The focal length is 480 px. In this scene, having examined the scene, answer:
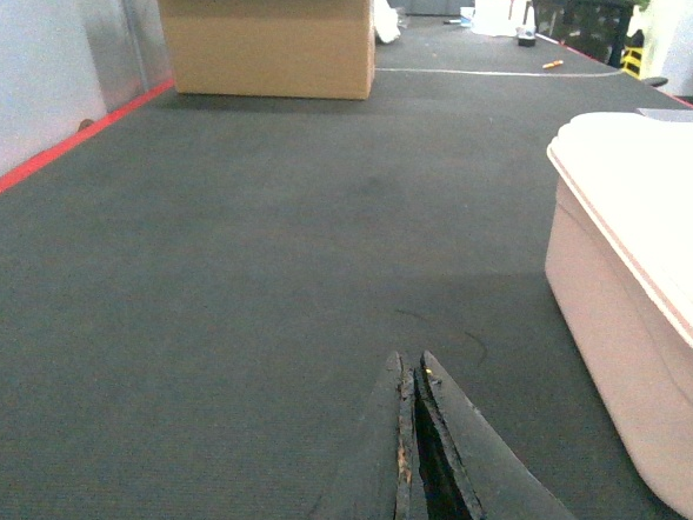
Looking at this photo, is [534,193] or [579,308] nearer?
[579,308]

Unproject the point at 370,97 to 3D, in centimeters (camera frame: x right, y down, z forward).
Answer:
(5.7, -39.3, 114.3)

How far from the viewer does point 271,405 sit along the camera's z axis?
0.36m

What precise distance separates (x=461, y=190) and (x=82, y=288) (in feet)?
1.63

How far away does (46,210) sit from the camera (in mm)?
647

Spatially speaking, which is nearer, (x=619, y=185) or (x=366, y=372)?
(x=619, y=185)

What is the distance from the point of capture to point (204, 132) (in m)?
0.92

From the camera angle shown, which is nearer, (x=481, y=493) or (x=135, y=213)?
(x=481, y=493)

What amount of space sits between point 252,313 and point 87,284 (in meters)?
0.18

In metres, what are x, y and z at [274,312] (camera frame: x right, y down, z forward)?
(-0.067, 0.050, 0.453)

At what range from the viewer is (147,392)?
372 mm

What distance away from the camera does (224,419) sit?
349mm

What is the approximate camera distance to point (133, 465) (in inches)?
12.59

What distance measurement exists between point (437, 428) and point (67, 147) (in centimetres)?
97.7

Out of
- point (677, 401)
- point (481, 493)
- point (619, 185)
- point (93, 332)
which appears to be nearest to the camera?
point (481, 493)

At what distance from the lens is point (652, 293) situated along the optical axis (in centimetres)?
23.5

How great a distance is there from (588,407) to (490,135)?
665mm

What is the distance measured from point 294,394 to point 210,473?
81 millimetres

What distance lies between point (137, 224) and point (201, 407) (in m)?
0.33

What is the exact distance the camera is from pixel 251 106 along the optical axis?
1.07 metres

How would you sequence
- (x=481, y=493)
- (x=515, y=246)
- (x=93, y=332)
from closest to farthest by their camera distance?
1. (x=481, y=493)
2. (x=93, y=332)
3. (x=515, y=246)

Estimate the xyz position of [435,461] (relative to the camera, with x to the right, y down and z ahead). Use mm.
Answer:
(14, 32, 74)

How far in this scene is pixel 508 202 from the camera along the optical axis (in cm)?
65.2
